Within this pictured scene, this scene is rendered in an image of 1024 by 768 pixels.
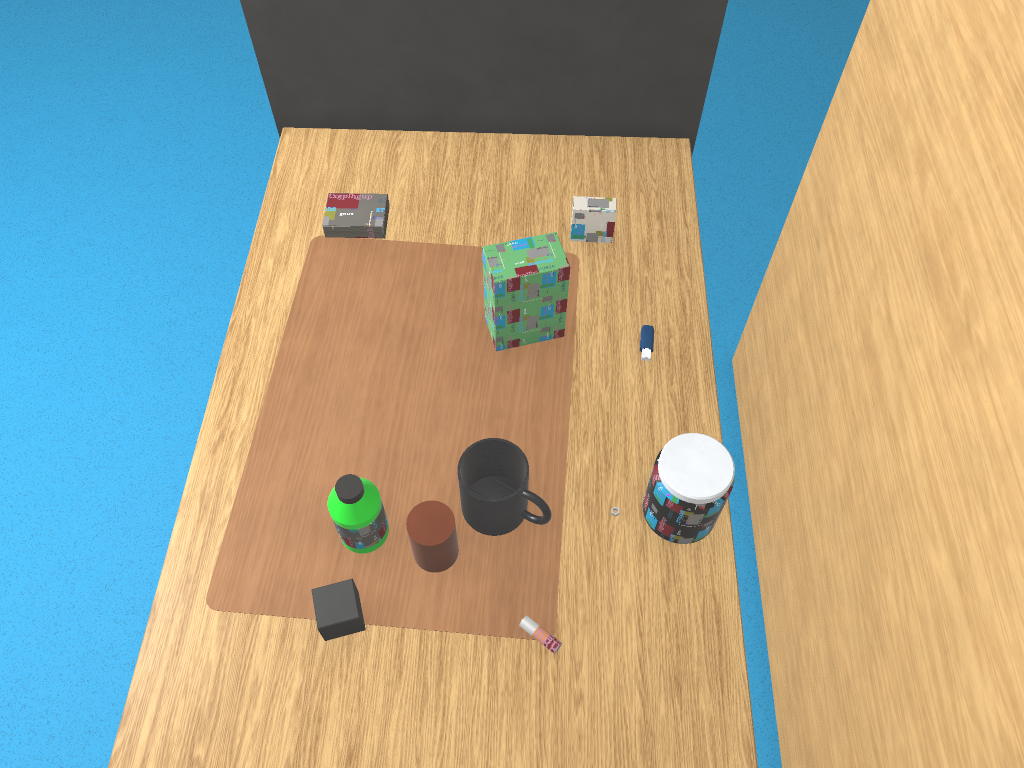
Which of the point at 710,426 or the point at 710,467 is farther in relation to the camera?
the point at 710,426

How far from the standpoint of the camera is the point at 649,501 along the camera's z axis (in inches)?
39.11

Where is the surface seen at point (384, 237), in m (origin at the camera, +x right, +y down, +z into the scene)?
(-0.191, -0.220, 1.279)

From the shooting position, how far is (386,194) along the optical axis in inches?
50.96

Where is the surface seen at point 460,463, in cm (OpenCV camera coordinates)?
(-5.8, 9.0, 96.8)

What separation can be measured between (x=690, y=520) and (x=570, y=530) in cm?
15.0

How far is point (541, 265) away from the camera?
1.060 m

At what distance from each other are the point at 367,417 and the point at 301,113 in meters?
0.581

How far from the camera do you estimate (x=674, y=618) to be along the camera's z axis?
969 millimetres

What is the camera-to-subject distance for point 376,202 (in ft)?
4.217

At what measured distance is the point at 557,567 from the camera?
39.42 inches

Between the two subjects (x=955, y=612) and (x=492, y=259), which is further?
(x=492, y=259)

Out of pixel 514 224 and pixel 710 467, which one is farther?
pixel 514 224

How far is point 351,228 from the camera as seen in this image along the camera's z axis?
1265 mm

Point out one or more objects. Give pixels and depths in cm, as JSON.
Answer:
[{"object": "box", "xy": [593, 219], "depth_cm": 123.9}, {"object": "cylinder", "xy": [433, 536], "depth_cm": 93.5}]

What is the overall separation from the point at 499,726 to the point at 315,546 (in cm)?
29.9

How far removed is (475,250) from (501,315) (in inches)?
7.97

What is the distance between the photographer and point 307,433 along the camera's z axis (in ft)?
3.606
